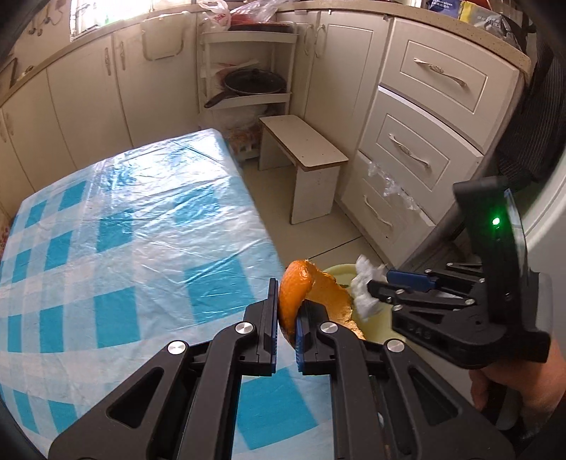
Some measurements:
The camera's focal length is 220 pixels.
The corner shelf seen at 248,95 has a depth from the camera of 74.2 centimetres.
The tissue seen at 364,283 lies at roughly 20.6 centimetres from the camera.
The corner shelf seen at 248,95 and the table seen at 124,230 sit about 75.7 centimetres from each other.
The depth gap between the surface at 153,168 and the farther surface at 171,100 is 50.5 centimetres.
